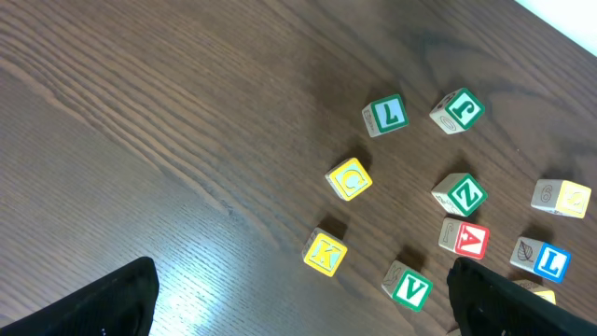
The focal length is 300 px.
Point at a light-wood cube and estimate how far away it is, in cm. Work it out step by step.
Position in the image: (384, 112)
Edges: (365, 122), (403, 109)
Apparent size = √((403 - 365)² + (122 - 109)²) = 40 px
Actual size ≈ 3.8 cm
Distance = focal length · actual size / apparent size = 300 · 3.8 / 40 = 28.5 cm
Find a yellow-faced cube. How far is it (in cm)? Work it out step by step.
Position in the image: (349, 178)
Edges: (334, 189), (364, 168)
Apparent size = √((364 - 334)² + (189 - 168)²) = 37 px
Actual size ≈ 3.3 cm
Distance = focal length · actual size / apparent size = 300 · 3.3 / 37 = 26.8 cm
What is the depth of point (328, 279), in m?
0.301
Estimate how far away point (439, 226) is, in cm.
31.0
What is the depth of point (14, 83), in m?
0.288
